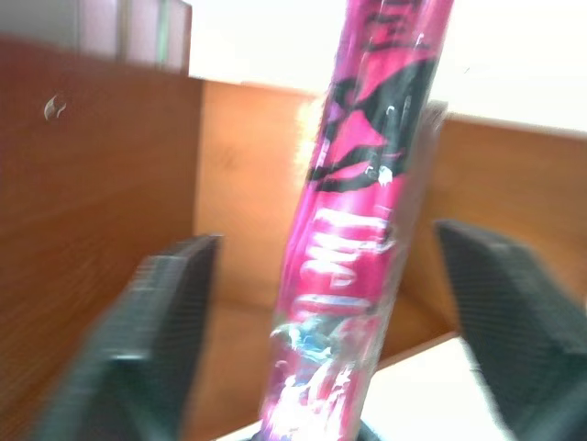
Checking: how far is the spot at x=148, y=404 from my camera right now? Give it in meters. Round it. approximately 0.06m
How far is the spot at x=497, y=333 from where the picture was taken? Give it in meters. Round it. approximately 0.07m
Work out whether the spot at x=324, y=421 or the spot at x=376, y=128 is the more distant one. the spot at x=324, y=421
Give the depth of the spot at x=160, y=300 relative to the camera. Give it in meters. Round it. approximately 0.07m
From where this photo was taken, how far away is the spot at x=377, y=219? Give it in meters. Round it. approximately 0.08m
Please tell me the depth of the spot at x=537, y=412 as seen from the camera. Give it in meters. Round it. approximately 0.06m
